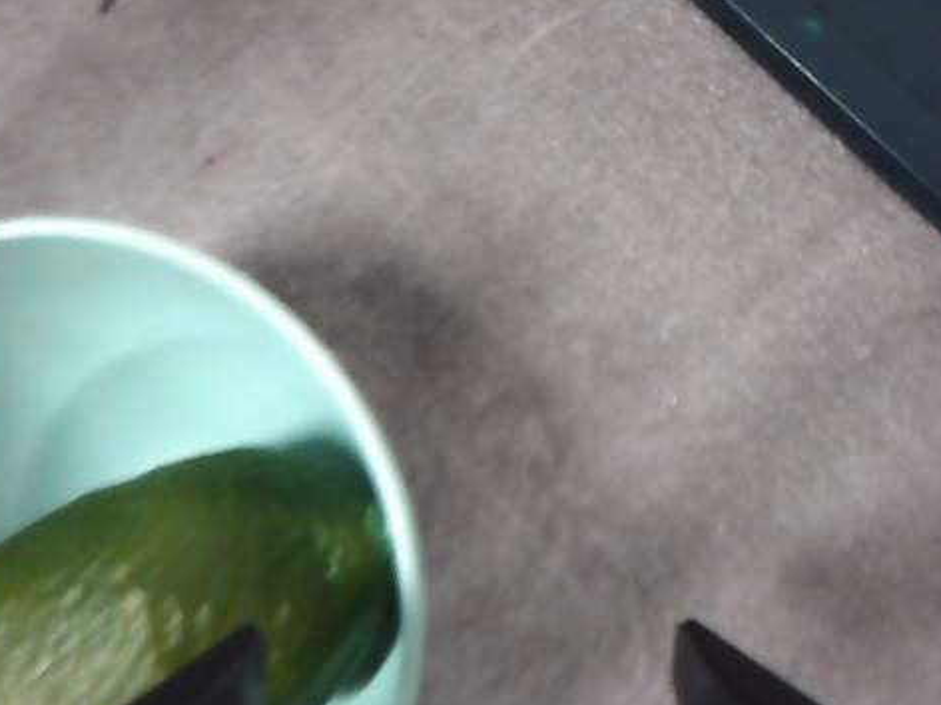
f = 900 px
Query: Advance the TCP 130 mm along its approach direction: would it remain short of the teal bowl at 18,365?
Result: No
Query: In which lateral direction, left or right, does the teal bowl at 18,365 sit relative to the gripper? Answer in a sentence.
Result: To grasp the teal bowl at 18,365, the jaws have to slide left.
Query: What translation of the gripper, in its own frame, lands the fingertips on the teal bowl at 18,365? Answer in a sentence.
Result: Using the gripper's own axes, the move from the fingertips to the teal bowl at 18,365 is 83 mm to the left, 24 mm up and 56 mm forward.
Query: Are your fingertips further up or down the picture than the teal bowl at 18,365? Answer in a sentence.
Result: In the picture, the fingertips appear further down.
